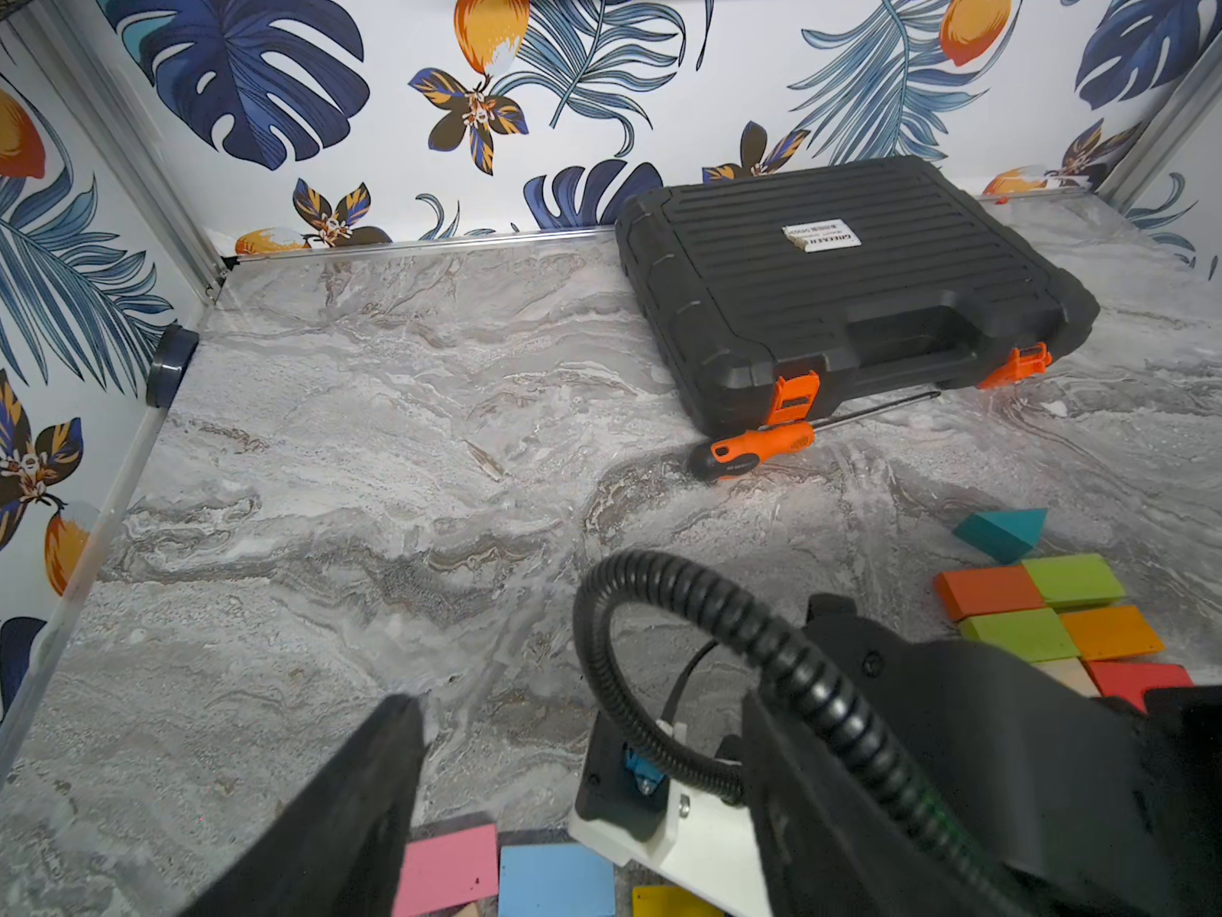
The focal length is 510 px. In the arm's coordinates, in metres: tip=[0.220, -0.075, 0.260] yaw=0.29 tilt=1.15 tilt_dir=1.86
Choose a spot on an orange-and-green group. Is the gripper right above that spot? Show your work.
Orange-and-green group: pixel (1052, 610)
Going straight down, the gripper lands at: (577, 799)
Gap right in the picture ≈ 0.321 m
Gap up in the picture ≈ 0.112 m
Picture right, in the arm's axes = (cos(yaw), sin(yaw)) = (cos(0.29), sin(0.29)) = (0.958, 0.286)
Picture up, in the arm's axes = (-sin(yaw), cos(yaw)) = (-0.286, 0.958)
Move = gap right * picture right + gap up * picture up = 0.321 * (0.958, 0.286) + 0.112 * (-0.286, 0.958) = (0.275, 0.199) m
New position = tip + move = (0.220, -0.075) + (0.275, 0.199) = (0.495, 0.124) m
Distance to move = sqrt(0.275^2 + 0.199^2) = 0.339 m
Lined up (within 0.02 m)? 0.339 >= 0.02, so no
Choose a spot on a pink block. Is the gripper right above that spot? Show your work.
Pink block: pixel (448, 869)
Going straight down, the gripper lands at: (577, 799)
Gap right in the picture ≈ -0.068 m
Gap up in the picture ≈ -0.016 m
Picture right, in the arm's axes = (cos(yaw), sin(yaw)) = (cos(0.29), sin(0.29)) = (0.958, 0.286)
Picture up, in the arm's axes = (-sin(yaw), cos(yaw)) = (-0.286, 0.958)
Move = gap right * picture right + gap up * picture up = -0.068 * (0.958, 0.286) + (-0.016) * (-0.286, 0.958) = (-0.061, -0.035) m
New position = tip + move = (0.220, -0.075) + (-0.061, -0.035) = (0.159, -0.110) m
Distance to move = sqrt((-0.061)^2 + (-0.035)^2) = 0.070 m
Lined up (within 0.02 m)? 0.070 >= 0.02, so no
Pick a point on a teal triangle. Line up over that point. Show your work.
Teal triangle: pixel (1003, 533)
Going straight down, the gripper lands at: (577, 799)
Gap right in the picture ≈ 0.306 m
Gap up in the picture ≈ 0.160 m
Picture right, in the arm's axes = (cos(yaw), sin(yaw)) = (cos(0.29), sin(0.29)) = (0.958, 0.286)
Picture up, in the arm's axes = (-sin(yaw), cos(yaw)) = (-0.286, 0.958)
Move = gap right * picture right + gap up * picture up = 0.306 * (0.958, 0.286) + 0.160 * (-0.286, 0.958) = (0.247, 0.241) m
New position = tip + move = (0.220, -0.075) + (0.247, 0.241) = (0.467, 0.166) m
Distance to move = sqrt(0.247^2 + 0.241^2) = 0.345 m
Lined up before the move (within 0.02 m)? 0.345 >= 0.02, so no
